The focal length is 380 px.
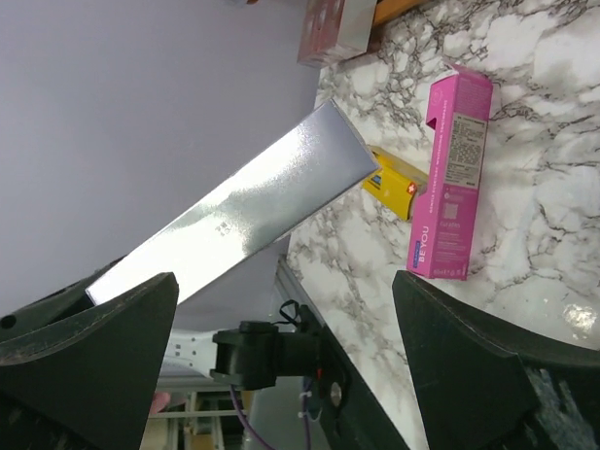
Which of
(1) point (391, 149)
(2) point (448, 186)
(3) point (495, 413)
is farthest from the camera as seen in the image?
(1) point (391, 149)

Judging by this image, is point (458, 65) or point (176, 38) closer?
point (458, 65)

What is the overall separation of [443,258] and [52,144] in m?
0.65

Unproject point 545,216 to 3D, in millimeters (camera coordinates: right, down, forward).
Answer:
(160, -6, 247)

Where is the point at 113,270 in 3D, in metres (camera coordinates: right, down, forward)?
(-0.101, 0.025, 0.205)

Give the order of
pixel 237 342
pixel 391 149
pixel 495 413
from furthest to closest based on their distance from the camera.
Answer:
pixel 237 342 → pixel 391 149 → pixel 495 413

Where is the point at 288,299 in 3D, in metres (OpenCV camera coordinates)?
(-0.023, 0.145, 0.741)

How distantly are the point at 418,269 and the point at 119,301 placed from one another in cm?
24.8

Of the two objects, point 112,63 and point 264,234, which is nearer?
point 264,234

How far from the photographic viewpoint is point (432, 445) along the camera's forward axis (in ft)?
0.35

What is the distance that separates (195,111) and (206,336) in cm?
40.3

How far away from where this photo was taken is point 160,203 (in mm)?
720

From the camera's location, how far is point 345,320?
0.51 m

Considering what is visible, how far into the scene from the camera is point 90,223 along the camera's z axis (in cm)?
69.4

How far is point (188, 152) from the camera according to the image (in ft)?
2.32

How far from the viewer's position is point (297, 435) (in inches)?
24.18

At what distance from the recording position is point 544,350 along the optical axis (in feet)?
0.23

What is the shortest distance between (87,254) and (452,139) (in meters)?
0.67

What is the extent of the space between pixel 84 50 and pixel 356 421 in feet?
2.25

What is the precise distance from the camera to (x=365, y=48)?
46.4 cm

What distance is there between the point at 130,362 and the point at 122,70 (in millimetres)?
663

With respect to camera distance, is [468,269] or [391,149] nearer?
[468,269]

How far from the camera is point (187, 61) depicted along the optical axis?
66.6cm
